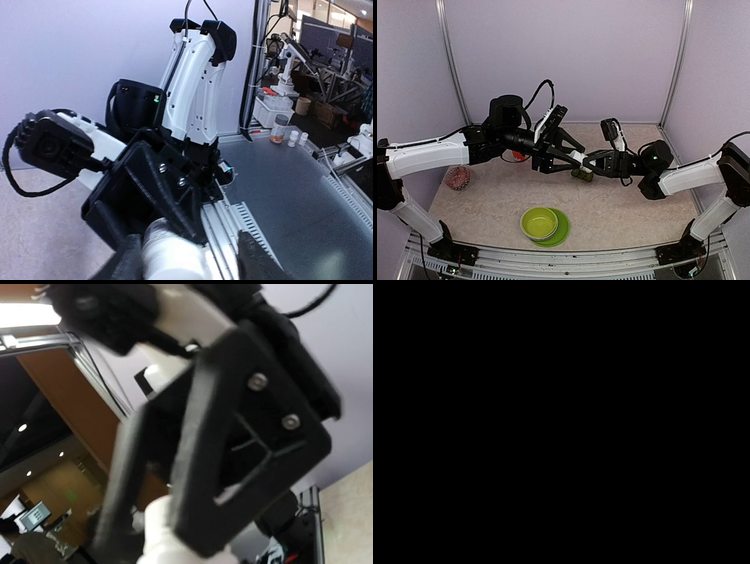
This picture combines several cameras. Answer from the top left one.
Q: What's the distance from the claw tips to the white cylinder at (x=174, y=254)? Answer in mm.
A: ~15 mm
